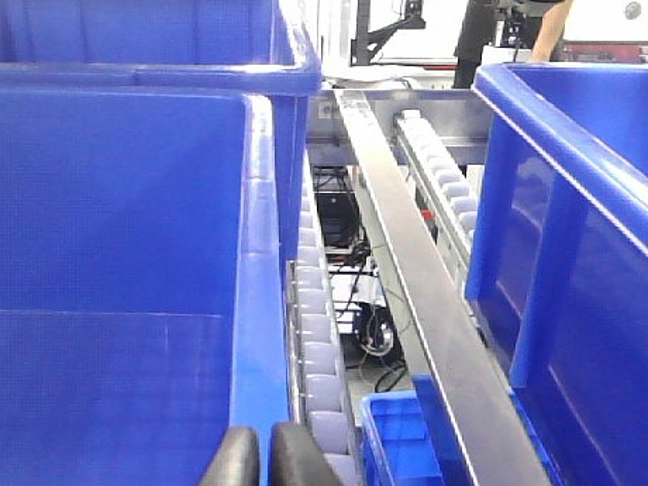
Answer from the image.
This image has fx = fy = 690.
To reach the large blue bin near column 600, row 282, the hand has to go right.
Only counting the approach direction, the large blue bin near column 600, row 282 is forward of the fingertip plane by 207 millimeters.
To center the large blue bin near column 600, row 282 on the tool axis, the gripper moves 161 millimeters to the right and 43 millimeters down.
